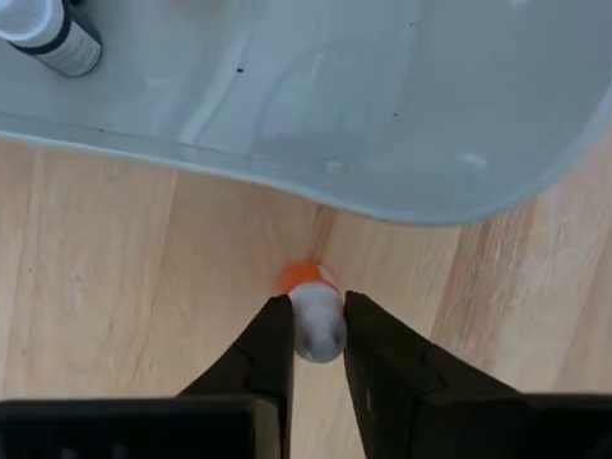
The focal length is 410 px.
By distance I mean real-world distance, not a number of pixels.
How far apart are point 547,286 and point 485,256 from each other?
2.3 centimetres

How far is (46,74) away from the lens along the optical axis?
11.9 cm

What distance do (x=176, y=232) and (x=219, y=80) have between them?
0.049 metres

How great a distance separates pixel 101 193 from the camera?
0.127 meters

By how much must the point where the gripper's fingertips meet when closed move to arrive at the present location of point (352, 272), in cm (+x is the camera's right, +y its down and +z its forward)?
(1.3, -0.6, 2.5)

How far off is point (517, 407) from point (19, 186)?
0.472 ft

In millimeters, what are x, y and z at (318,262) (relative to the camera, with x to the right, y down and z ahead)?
(4, 10, 134)

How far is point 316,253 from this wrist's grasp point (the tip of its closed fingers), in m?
0.027

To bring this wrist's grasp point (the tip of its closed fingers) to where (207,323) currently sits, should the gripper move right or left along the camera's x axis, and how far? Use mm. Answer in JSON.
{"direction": "left", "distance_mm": 35}

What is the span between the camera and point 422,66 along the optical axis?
123mm

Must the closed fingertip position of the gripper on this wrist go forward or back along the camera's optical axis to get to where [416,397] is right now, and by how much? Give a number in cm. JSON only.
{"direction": "back", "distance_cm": 4.9}

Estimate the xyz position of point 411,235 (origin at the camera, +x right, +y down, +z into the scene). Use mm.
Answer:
(33, 2, 134)

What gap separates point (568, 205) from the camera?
0.446 ft

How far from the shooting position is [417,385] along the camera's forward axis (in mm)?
62

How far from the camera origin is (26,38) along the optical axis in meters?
0.090

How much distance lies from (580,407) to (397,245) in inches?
3.89

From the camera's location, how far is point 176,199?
0.422 ft

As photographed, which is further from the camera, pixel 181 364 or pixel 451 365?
pixel 181 364

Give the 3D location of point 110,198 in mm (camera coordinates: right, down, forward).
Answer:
(-63, -10, 127)

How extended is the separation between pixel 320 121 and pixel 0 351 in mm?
133

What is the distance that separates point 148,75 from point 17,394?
0.119m

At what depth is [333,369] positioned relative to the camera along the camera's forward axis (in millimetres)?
139

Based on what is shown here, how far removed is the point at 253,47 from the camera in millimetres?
122

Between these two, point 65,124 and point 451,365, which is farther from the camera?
point 65,124
